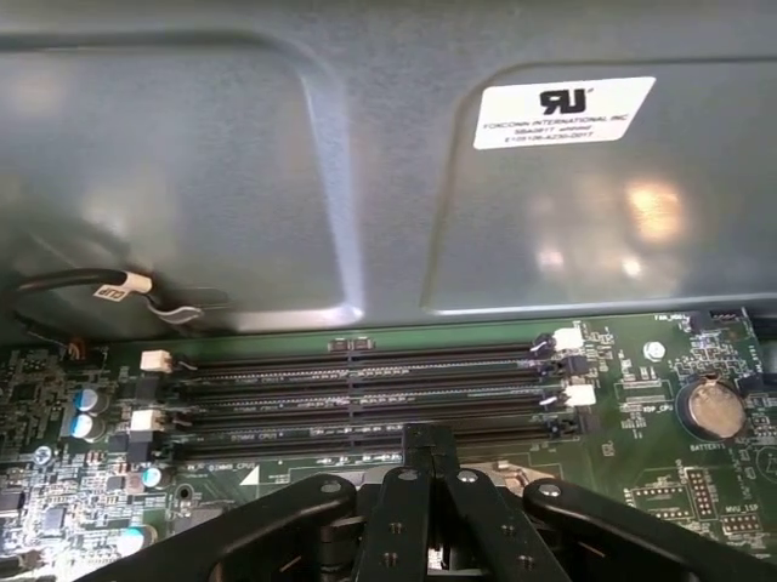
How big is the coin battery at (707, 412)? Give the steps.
Actual size ~ 2.3 cm
Edges: (689, 431), (732, 388)
Size in pixels = sqrt((732 - 689)**2 + (431 - 388)**2) = 61 px
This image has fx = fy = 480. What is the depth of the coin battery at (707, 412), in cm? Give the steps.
Depth = focal length * actual size / size in pixels = 480 * 2.3 / 61 = 18.1 cm
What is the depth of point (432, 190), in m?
0.109
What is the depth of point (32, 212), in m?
0.112
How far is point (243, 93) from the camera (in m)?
0.084
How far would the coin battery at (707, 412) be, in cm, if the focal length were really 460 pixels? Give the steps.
Depth = focal length * actual size / size in pixels = 460 * 2.3 / 61 = 17.3 cm
